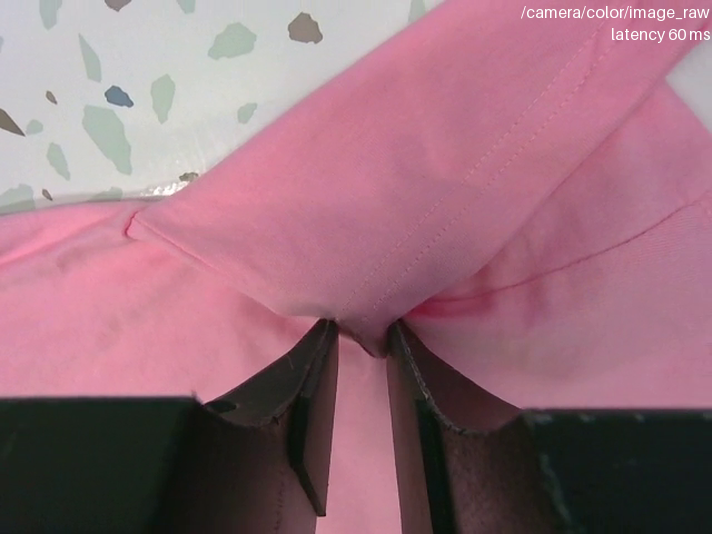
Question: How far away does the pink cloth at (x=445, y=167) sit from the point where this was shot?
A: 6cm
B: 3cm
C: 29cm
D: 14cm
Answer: D

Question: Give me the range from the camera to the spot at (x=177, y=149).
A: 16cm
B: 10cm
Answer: A

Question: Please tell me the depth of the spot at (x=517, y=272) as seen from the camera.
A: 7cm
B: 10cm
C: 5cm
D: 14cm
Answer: D

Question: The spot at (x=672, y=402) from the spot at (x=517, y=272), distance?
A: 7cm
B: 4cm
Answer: A

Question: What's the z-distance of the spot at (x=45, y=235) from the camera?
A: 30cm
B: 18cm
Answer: B

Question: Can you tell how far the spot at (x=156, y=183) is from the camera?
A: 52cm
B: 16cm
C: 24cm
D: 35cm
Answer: B

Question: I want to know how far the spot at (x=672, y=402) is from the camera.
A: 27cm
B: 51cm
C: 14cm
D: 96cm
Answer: C

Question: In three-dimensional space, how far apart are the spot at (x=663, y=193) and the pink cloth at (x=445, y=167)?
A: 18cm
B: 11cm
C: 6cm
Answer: C

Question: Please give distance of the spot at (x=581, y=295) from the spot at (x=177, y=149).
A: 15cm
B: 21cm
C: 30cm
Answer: A

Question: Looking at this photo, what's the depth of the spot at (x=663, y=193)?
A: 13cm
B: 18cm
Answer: A

